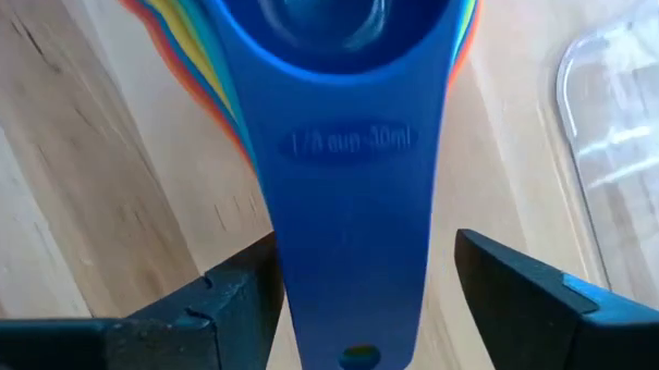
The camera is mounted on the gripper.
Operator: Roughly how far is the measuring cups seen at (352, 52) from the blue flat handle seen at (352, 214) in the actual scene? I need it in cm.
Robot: 3 cm
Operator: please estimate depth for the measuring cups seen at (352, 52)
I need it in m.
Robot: 0.06 m
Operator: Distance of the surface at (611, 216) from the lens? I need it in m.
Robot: 0.16 m
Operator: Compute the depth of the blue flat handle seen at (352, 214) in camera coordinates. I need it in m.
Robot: 0.07 m
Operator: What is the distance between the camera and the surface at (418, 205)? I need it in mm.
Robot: 76 mm
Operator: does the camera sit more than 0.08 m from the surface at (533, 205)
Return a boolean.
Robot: True
